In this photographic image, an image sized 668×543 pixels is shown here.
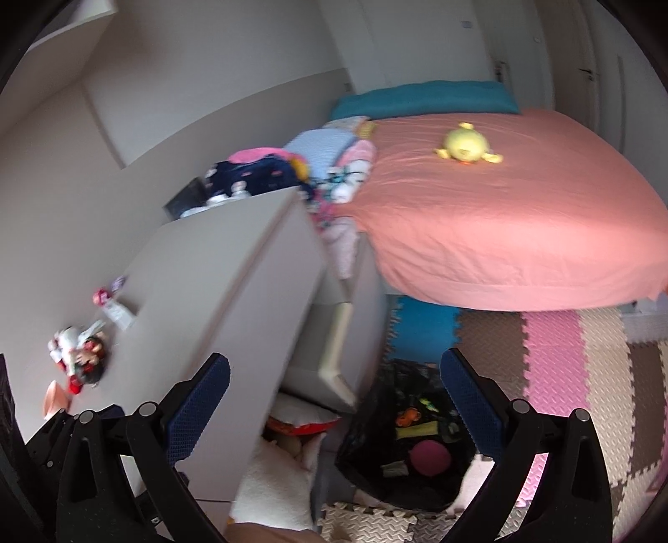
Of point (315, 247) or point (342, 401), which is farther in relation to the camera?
point (342, 401)

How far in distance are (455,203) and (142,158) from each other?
0.94m

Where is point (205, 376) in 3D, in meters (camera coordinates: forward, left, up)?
(0.085, 0.050, -0.037)

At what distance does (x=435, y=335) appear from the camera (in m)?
0.93

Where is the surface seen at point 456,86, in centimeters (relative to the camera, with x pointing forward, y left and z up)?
(126.1, -87.1, 139.2)

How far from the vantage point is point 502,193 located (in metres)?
0.66

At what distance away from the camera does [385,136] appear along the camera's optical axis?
48.77 inches

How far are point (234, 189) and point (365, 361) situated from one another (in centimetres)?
63.6

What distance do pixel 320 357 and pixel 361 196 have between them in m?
0.56

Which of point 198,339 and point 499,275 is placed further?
point 499,275

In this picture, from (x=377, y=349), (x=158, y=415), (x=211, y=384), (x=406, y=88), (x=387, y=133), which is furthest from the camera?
(x=406, y=88)

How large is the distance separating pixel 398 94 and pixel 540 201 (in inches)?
54.07

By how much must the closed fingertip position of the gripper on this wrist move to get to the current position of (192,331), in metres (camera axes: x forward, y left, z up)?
(0.124, 0.160, -0.018)

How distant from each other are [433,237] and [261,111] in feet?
3.14

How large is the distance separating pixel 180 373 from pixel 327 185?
0.75 meters

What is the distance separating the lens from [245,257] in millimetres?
314

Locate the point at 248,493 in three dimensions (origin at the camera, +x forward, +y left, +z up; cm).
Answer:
(45.5, 21.5, -53.2)

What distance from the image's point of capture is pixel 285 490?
0.53 m

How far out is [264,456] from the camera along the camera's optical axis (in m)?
0.56

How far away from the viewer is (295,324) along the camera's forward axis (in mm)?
416

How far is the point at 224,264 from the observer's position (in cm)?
32.0

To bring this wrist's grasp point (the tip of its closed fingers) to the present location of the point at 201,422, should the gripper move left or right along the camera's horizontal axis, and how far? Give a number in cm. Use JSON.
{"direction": "left", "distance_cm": 5.1}

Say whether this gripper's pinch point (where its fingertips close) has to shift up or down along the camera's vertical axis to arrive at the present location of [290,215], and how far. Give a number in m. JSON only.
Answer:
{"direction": "up", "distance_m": 0.143}

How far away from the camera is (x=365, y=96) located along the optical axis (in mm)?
1531

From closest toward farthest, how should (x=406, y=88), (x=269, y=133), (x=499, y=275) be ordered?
(x=499, y=275), (x=269, y=133), (x=406, y=88)

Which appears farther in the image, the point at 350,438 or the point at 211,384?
the point at 350,438

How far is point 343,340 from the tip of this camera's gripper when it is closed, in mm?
454
